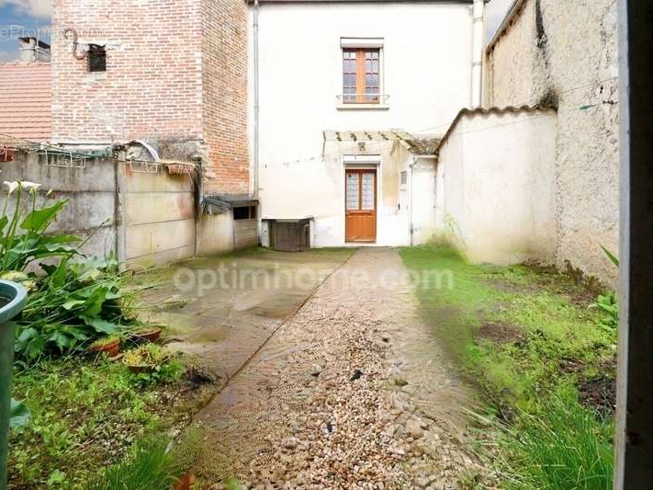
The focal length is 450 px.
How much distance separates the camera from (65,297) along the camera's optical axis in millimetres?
3351

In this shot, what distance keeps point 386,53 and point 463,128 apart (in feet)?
14.2

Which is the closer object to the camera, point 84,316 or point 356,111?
point 84,316

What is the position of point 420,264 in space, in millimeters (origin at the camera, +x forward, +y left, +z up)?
(8296, -1692, -351)

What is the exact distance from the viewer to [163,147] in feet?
30.0

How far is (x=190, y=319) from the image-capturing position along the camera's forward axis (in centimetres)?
471

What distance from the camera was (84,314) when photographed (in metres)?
3.48

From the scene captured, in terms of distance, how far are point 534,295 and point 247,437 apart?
4.22m

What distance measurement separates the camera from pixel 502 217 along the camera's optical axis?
7.40 meters

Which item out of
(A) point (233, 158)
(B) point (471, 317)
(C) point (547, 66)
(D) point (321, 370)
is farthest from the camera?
(A) point (233, 158)

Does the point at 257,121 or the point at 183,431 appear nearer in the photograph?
the point at 183,431

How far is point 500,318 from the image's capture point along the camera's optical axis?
14.8 feet

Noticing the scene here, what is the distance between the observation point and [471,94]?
11047mm

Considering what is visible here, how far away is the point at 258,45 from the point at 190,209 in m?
4.69

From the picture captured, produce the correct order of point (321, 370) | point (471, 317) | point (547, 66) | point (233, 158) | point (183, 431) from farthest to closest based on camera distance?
point (233, 158) > point (547, 66) > point (471, 317) > point (321, 370) > point (183, 431)

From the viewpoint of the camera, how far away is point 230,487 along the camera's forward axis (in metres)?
1.99

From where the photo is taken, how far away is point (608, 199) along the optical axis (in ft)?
17.1

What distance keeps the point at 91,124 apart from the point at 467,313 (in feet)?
27.6

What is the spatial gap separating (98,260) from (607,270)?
5.32 metres

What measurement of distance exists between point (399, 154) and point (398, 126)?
0.73 meters

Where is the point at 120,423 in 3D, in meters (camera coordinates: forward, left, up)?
(2.46, 1.13, -0.98)

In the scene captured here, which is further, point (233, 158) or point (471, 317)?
point (233, 158)

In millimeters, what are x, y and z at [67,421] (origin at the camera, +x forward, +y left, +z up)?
(2436, 1415, -964)
